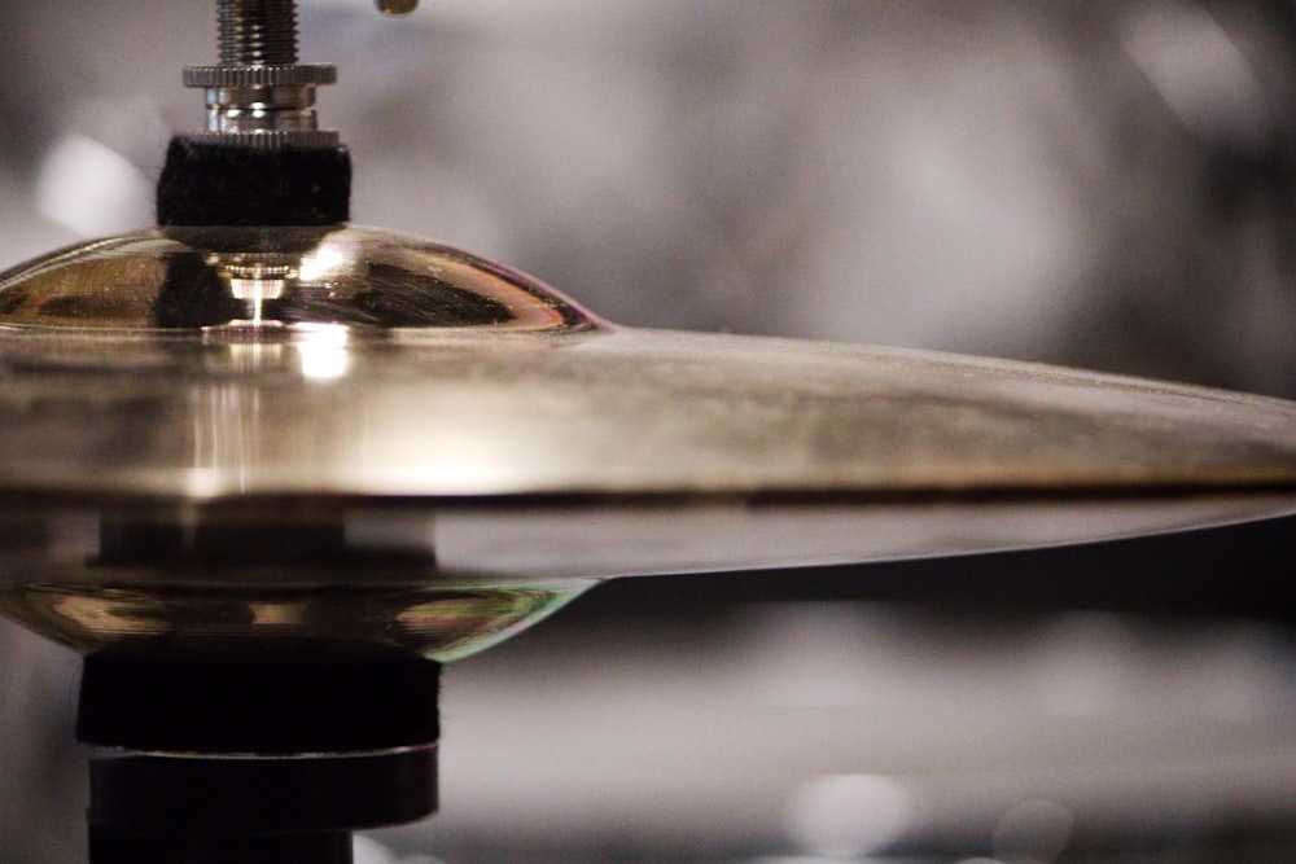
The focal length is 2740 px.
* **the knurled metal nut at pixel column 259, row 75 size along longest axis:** 2.0 centimeters
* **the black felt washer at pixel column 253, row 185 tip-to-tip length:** 2.5 centimeters
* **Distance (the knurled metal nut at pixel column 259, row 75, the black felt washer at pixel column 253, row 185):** 1.4 centimeters
